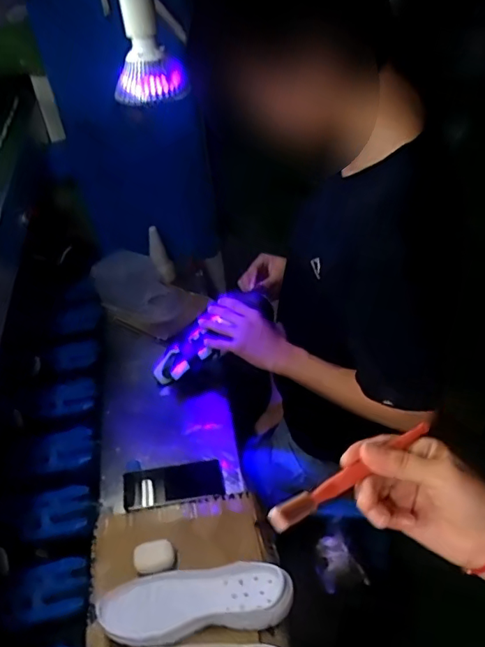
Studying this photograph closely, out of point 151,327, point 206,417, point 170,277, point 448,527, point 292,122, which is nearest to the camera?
point 448,527

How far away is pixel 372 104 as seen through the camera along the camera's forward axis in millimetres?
754

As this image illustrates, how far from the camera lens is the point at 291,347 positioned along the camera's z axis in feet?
2.866

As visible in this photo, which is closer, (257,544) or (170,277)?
(257,544)

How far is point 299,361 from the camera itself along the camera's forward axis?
865 mm

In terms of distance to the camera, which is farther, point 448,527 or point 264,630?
point 264,630

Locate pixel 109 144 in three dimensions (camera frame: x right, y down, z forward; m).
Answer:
(-0.310, -0.405, 1.357)

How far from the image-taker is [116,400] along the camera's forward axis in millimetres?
1057

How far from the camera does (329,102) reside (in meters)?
0.781

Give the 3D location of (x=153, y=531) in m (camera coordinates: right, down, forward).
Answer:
(-0.138, 0.323, 0.792)

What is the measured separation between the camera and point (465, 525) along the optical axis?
33.9 centimetres

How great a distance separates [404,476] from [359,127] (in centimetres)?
58.3

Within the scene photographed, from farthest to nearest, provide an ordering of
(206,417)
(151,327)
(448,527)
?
(151,327)
(206,417)
(448,527)

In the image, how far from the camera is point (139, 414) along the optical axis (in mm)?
1029

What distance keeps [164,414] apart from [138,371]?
5.37 inches

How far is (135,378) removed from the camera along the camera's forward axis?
111.0 cm

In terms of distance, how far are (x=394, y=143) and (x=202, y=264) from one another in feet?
2.636

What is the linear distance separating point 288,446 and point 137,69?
0.649 m

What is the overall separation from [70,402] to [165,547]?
1.411ft

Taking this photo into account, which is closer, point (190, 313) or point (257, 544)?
point (257, 544)

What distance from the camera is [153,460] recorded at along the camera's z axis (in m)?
0.894

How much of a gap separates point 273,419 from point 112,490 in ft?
1.315

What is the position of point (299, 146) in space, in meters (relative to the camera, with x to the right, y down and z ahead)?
(0.096, -0.286, 0.956)
